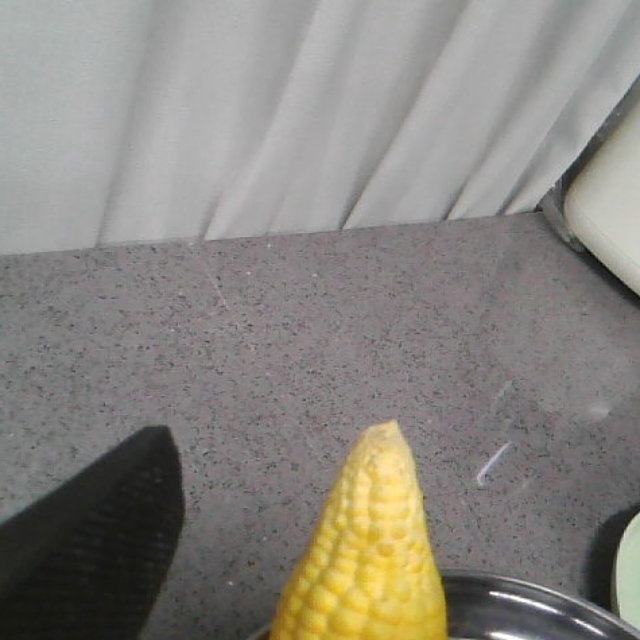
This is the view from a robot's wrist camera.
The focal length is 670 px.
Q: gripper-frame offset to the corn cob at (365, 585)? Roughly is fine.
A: The gripper should go 1 cm to the left, 4 cm down and 1 cm forward.
